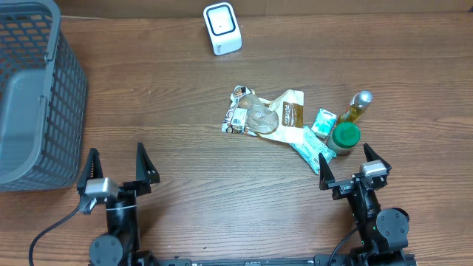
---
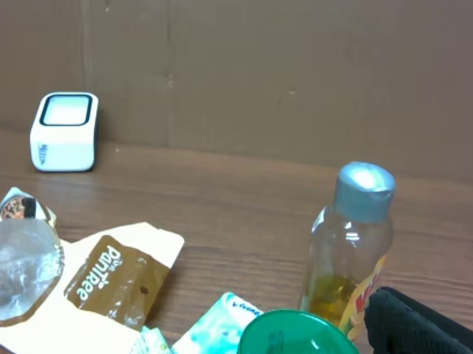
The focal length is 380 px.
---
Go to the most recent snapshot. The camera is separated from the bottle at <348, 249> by 23.5 centimetres.
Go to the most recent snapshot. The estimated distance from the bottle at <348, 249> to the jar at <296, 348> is 6.6 centimetres.
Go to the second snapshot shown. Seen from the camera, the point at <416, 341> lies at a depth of 8.2 centimetres.
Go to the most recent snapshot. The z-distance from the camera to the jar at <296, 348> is 20.9 centimetres.
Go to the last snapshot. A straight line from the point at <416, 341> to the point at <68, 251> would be 27.1 centimetres long.
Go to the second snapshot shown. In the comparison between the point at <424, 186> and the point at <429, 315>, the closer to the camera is the point at <429, 315>.
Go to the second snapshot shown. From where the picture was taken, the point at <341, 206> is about 23.4 centimetres away.
